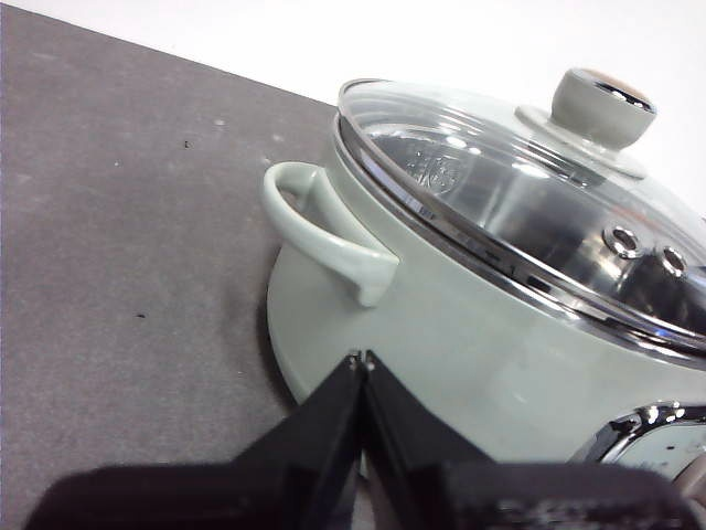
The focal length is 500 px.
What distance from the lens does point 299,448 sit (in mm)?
82

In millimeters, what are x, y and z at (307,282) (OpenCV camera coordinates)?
(-25, 8, 232)

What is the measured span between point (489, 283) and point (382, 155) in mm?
70

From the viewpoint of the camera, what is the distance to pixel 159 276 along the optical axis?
0.311 metres

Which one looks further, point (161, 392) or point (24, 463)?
point (161, 392)

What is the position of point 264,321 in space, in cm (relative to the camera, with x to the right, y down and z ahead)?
(-6.0, 3.5, 31.1)

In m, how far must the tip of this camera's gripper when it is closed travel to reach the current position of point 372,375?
0.021

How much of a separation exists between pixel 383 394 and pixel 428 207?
0.293 ft

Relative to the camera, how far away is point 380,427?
92mm

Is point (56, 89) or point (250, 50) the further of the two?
point (250, 50)

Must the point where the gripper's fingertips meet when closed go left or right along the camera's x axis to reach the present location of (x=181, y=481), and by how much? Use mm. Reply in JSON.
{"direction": "left", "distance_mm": 20}

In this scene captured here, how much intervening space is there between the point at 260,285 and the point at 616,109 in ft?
0.754

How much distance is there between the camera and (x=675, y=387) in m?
0.172

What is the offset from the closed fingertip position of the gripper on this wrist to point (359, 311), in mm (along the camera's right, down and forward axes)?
(-1, -8, 70)

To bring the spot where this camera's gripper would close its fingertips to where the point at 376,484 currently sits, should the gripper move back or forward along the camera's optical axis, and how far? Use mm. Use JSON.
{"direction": "back", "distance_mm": 33}

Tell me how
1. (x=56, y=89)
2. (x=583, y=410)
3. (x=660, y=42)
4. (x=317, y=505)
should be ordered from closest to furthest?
1. (x=317, y=505)
2. (x=583, y=410)
3. (x=56, y=89)
4. (x=660, y=42)

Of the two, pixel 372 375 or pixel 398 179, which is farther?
pixel 398 179

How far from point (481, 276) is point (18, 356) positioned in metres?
0.213

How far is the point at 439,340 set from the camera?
0.181 m

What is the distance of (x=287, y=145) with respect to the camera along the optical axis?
0.562 m

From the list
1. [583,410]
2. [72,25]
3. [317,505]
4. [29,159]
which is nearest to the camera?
[317,505]

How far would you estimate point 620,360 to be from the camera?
164mm

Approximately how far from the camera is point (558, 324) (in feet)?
0.526

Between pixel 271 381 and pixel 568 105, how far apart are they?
20.6 centimetres

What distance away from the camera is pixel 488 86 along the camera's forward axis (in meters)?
0.796

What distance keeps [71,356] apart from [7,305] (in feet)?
0.153

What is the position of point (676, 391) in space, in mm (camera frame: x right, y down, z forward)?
(108, 43, 172)
